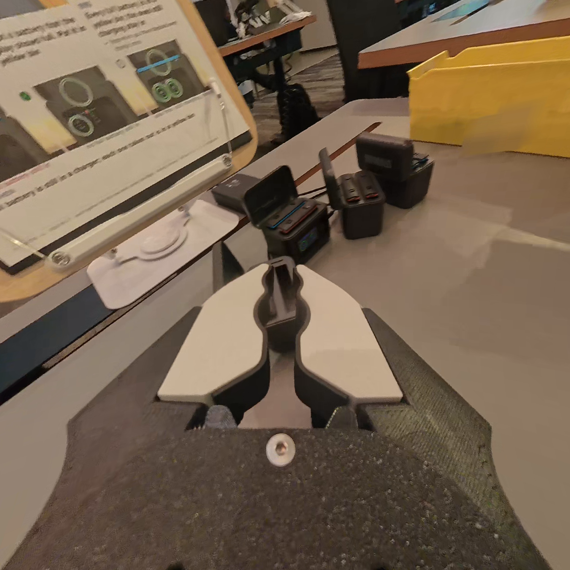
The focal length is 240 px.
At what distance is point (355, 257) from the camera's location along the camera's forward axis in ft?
0.925

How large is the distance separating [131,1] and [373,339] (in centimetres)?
37.4

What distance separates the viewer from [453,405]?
0.203 feet

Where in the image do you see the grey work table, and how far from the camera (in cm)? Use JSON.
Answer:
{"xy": [462, 324], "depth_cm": 20.3}

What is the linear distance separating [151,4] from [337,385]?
38.5 centimetres

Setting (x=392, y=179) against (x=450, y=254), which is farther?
(x=392, y=179)

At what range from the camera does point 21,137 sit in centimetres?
20.0

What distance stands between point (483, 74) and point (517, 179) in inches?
5.75

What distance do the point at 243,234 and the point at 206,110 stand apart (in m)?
0.155

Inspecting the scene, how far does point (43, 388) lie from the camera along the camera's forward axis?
0.254 meters

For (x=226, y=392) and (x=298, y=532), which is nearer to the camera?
(x=298, y=532)

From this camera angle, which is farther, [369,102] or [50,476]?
[369,102]

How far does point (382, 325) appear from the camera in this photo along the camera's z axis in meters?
0.086

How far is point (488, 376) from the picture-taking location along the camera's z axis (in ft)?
0.574

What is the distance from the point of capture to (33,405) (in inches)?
9.56

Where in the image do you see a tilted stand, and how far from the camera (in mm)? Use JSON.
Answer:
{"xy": [101, 123], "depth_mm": 227}

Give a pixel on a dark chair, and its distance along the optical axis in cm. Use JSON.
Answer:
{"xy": [350, 44], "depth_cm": 97.3}

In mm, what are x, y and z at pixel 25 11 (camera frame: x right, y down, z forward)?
(-212, -223, 195)

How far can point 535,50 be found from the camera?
0.333 m

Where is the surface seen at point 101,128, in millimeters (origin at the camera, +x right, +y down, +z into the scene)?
(-174, -148, 227)
